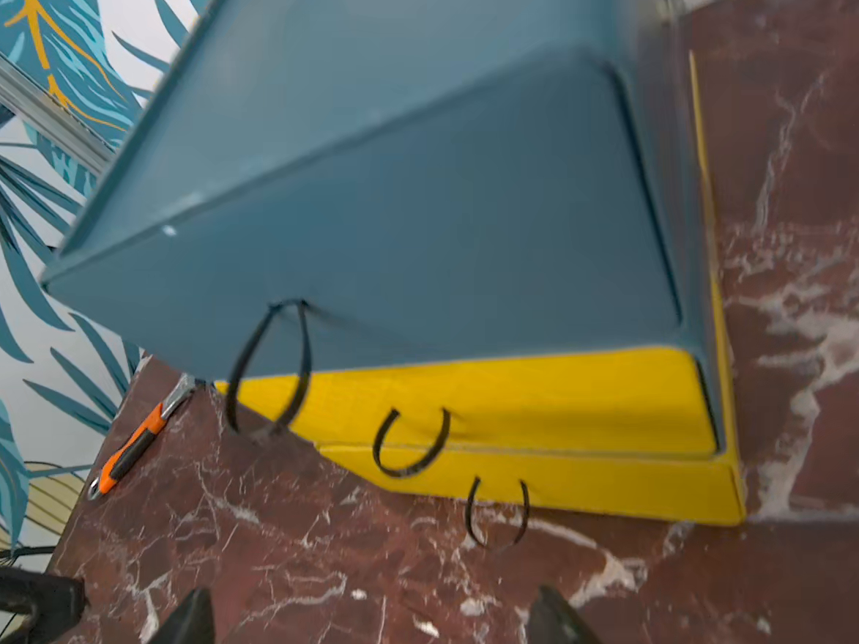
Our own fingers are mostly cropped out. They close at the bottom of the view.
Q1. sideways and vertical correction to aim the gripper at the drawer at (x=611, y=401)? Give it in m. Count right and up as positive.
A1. [0.069, 0.007]

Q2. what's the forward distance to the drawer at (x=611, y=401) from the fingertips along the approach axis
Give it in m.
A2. 0.056

